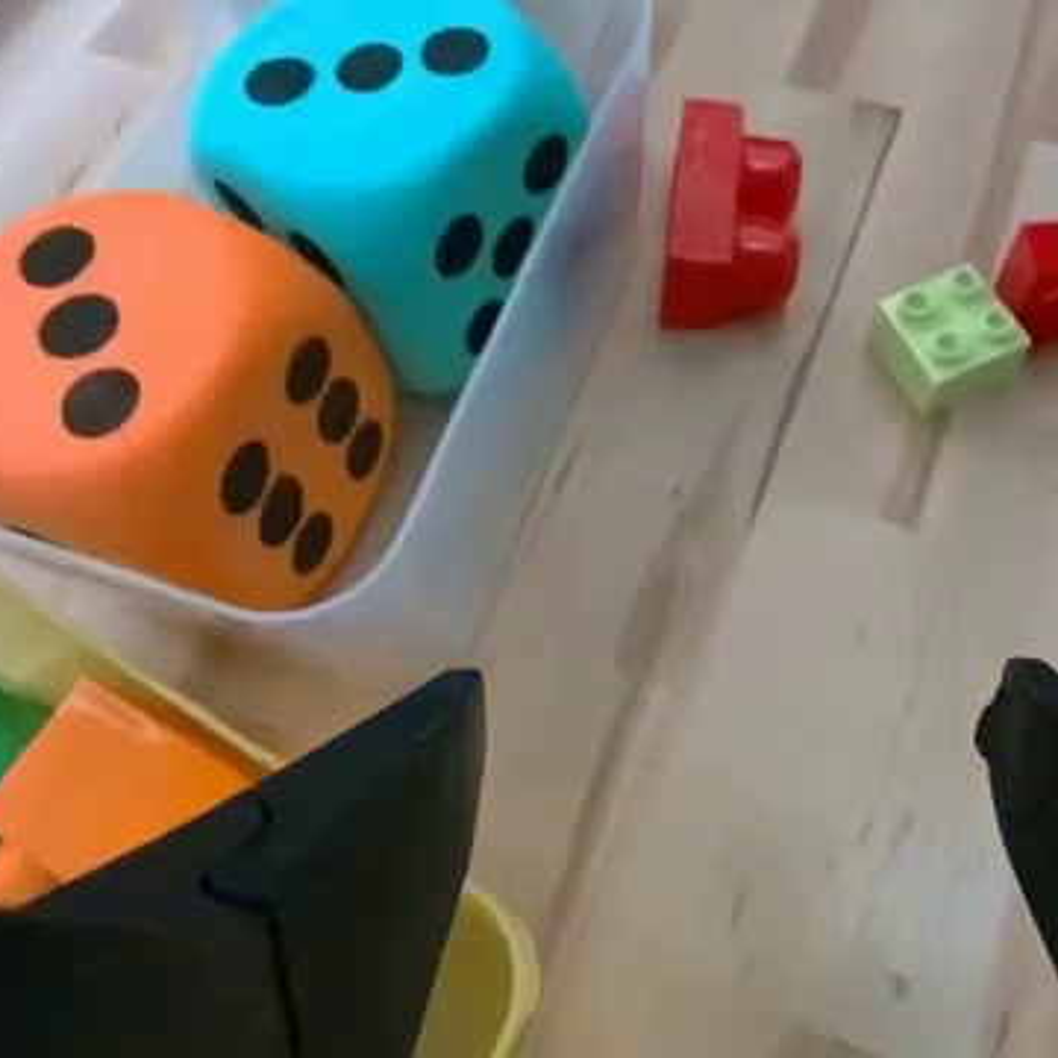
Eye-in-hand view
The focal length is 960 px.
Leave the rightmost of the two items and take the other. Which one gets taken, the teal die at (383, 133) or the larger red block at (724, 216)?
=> the teal die
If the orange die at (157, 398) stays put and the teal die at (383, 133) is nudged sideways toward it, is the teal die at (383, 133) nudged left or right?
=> left
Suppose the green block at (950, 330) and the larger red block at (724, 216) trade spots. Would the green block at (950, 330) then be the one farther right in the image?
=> no
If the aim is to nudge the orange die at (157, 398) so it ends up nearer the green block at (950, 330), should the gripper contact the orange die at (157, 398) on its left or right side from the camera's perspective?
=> left
